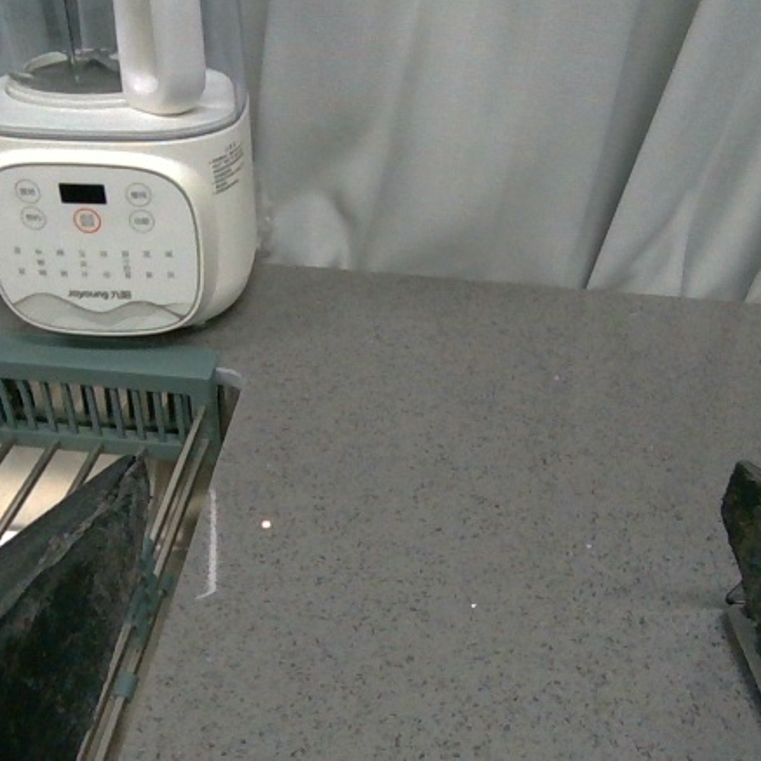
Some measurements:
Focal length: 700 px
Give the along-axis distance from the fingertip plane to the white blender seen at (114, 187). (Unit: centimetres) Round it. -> 37 cm.
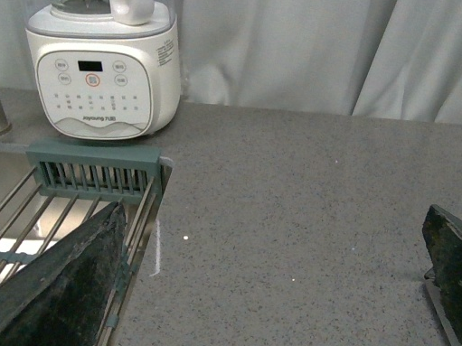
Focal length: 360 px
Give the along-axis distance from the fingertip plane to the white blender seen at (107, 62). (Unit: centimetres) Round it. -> 37 cm.
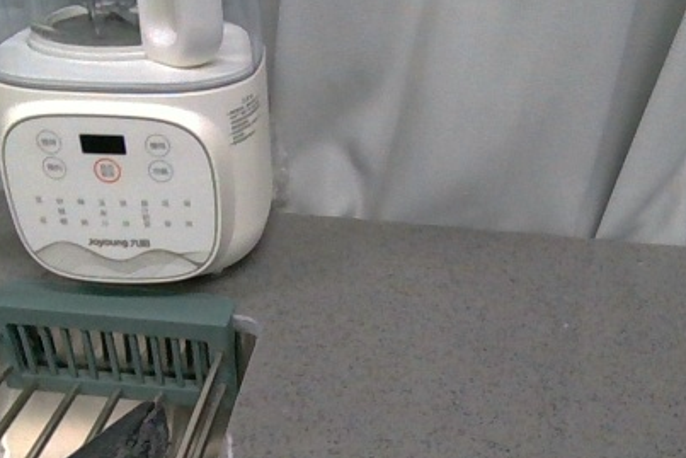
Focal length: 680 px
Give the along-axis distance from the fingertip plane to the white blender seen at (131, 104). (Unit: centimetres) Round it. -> 38 cm.
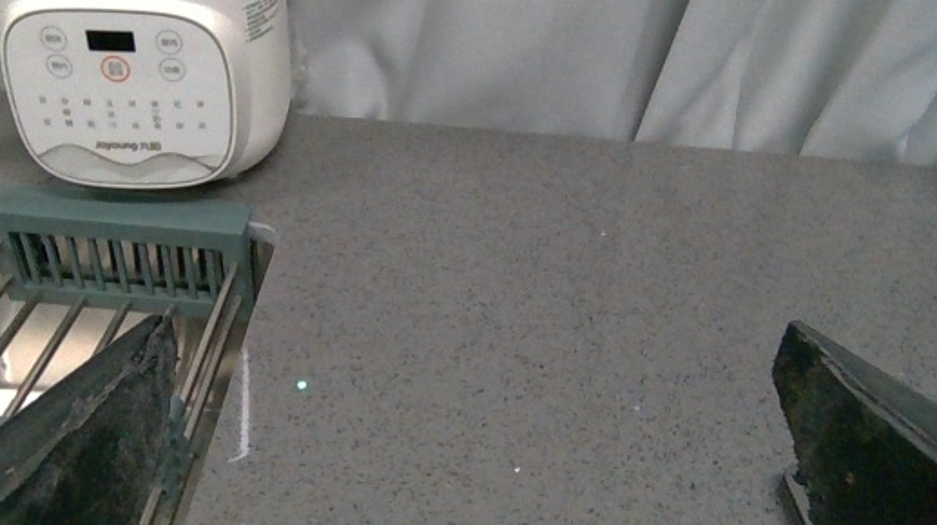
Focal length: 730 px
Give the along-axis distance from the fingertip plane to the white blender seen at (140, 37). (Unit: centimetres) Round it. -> 38 cm.
